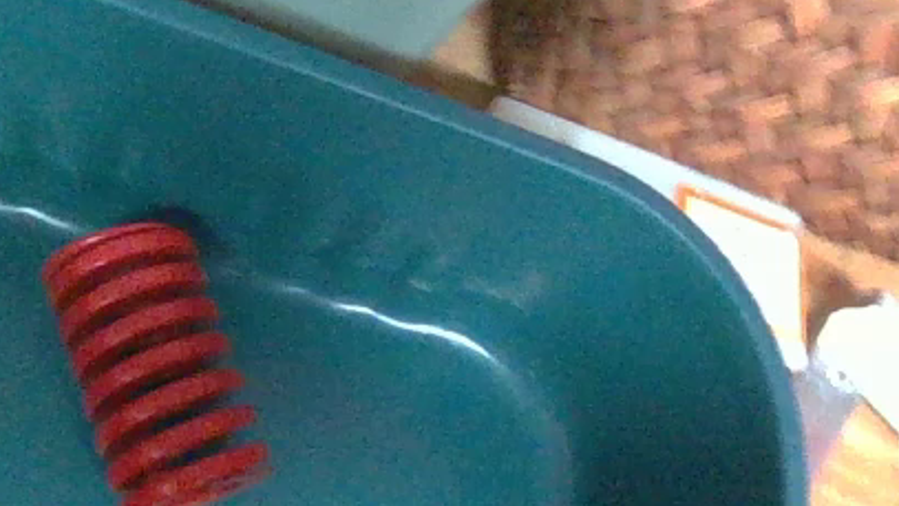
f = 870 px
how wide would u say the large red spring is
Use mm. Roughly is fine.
28 millimetres or so.

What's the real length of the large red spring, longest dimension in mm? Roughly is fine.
Probably 53 millimetres.

